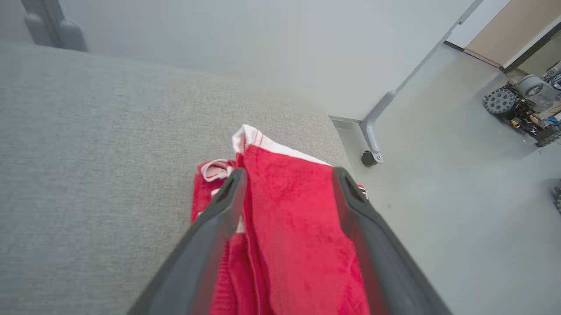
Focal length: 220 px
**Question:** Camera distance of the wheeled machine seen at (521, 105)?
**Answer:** Around 63.3 in.

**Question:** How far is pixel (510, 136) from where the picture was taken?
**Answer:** Around 62.8 in.

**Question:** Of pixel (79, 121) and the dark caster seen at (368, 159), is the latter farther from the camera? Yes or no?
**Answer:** Yes.

